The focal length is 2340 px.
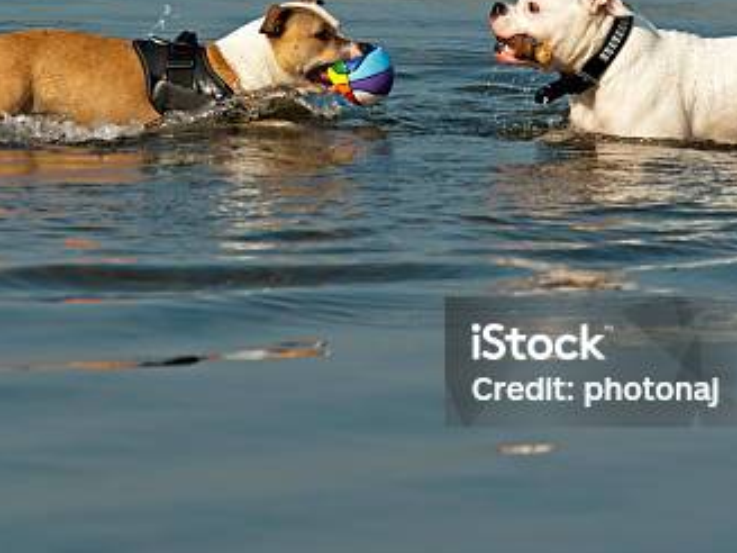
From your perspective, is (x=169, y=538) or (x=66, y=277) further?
(x=66, y=277)

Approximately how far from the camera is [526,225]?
8.97 meters

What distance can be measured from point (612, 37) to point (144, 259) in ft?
10.9

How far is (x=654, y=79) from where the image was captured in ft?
35.1

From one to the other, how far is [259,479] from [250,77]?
18.5 feet

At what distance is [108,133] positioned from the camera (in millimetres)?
10778

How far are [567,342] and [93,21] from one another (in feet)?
26.2

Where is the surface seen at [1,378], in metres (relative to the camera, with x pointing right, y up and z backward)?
(-1.02, -0.28, -6.48)

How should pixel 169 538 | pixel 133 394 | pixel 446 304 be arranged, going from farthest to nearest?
pixel 446 304, pixel 133 394, pixel 169 538

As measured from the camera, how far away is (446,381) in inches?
265

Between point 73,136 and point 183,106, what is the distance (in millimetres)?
544

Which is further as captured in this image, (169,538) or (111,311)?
(111,311)

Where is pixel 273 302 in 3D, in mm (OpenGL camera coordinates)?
(-306, -83, -7508)

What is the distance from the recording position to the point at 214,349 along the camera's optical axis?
6933 millimetres

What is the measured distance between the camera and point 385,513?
5.52 m

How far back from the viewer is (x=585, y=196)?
970 centimetres

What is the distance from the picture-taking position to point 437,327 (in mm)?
7321

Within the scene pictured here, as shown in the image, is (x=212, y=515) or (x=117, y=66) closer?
(x=212, y=515)

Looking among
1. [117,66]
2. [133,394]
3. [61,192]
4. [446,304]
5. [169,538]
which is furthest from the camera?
[117,66]

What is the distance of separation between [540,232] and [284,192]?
1227 millimetres

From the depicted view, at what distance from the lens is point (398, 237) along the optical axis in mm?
8644

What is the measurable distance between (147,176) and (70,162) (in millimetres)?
487

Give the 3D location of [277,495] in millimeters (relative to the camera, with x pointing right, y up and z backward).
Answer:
(-218, -525, -5633)
